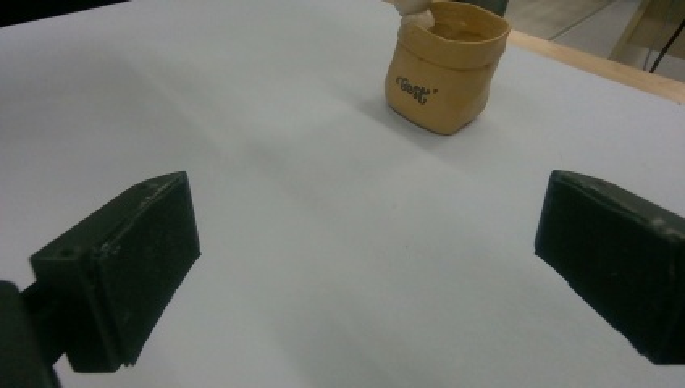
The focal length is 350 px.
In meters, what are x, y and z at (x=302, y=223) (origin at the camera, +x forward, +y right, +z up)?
(0.222, -0.024, -0.019)

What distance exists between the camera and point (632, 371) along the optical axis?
16.2cm

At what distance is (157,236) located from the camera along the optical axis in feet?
0.233

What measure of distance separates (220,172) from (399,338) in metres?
0.167

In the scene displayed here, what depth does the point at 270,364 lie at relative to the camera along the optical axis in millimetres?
163

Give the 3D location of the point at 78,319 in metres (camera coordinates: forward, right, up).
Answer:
(0.056, -0.043, -0.020)

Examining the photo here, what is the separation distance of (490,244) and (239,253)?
0.149 metres

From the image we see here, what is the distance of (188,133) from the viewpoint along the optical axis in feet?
0.943

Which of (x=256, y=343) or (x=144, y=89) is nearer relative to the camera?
(x=256, y=343)

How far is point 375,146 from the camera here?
0.905ft

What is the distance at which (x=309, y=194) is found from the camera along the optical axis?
0.239m

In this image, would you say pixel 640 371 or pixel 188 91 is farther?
pixel 188 91

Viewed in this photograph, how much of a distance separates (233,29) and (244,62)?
3.77 inches

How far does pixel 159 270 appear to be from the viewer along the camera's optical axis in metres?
0.071

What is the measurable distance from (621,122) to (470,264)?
22.0 centimetres

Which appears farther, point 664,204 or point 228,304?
point 664,204

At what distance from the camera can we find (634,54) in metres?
1.294

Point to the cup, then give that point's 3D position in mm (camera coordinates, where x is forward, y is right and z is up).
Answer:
(445, 76), at (250, 74, 83)
